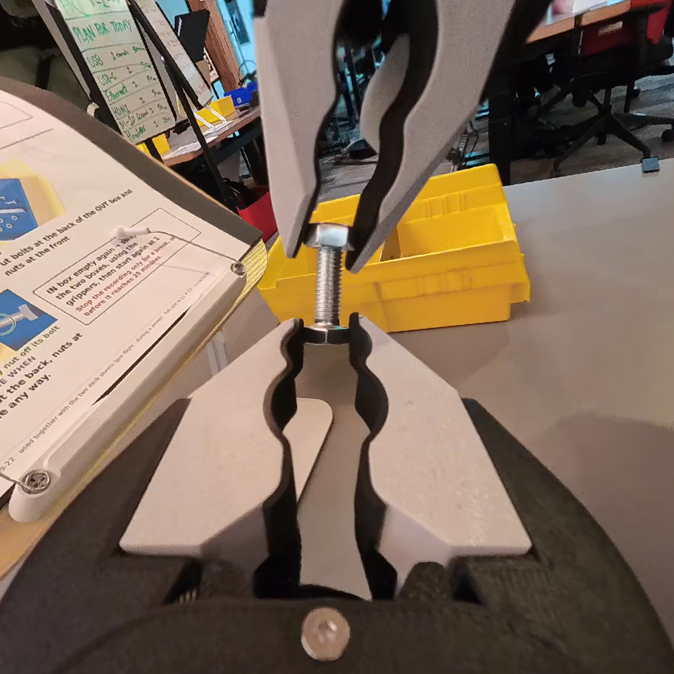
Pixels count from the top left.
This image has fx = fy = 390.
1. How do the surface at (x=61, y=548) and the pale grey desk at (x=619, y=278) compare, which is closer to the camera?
The surface at (x=61, y=548)
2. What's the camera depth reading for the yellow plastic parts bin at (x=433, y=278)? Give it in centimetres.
About 41.2cm
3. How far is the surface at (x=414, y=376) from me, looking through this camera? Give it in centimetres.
About 10.1cm
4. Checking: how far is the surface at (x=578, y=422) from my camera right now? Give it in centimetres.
About 32.1cm
